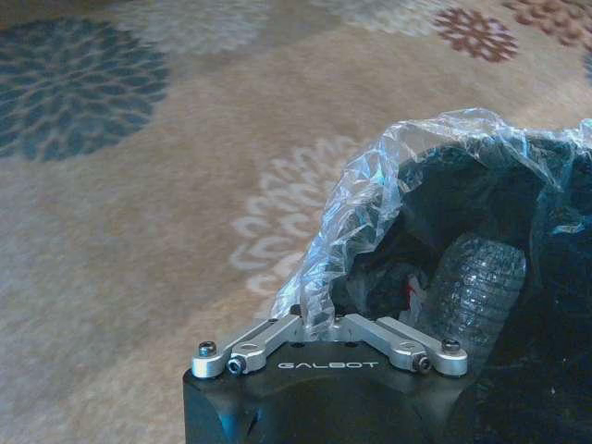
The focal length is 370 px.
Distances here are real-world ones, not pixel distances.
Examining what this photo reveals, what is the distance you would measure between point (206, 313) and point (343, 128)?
0.418m

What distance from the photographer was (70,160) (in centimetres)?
57.8

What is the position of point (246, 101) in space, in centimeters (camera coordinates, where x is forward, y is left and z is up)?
(69.0, 9.7, 23.9)

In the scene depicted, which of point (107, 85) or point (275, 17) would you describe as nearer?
point (107, 85)

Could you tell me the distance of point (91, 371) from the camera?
43.8 centimetres

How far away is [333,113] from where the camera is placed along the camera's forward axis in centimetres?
70.3

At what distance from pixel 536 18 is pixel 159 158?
3.466 feet

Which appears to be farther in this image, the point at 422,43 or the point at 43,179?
the point at 422,43

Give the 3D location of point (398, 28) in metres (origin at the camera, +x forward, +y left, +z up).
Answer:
(0.874, -0.243, 0.481)

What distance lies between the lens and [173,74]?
70.1cm

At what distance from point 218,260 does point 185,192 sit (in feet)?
0.426

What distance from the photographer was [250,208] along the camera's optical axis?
0.576 metres

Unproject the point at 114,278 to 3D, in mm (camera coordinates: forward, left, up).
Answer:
(495, 250, -71)

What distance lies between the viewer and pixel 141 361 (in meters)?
0.450

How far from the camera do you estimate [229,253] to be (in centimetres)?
53.4

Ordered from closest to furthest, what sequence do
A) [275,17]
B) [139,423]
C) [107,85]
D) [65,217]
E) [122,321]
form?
[139,423]
[122,321]
[65,217]
[107,85]
[275,17]

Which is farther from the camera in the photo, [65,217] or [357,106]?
[357,106]

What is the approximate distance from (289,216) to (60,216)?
0.338 meters

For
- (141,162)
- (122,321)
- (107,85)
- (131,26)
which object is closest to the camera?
(122,321)

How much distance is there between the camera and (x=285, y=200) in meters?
0.591

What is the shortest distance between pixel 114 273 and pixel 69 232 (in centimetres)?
9.5

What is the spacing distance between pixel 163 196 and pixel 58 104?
0.275 m

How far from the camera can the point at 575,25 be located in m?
0.985
